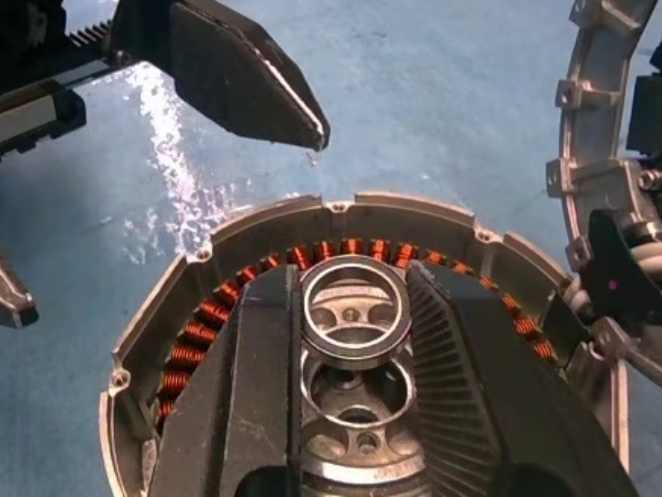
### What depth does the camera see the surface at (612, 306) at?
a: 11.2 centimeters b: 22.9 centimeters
a

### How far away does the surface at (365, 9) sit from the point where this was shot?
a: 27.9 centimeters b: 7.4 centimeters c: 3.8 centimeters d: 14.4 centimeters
a

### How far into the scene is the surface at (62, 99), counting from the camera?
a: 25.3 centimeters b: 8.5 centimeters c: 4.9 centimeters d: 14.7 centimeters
d

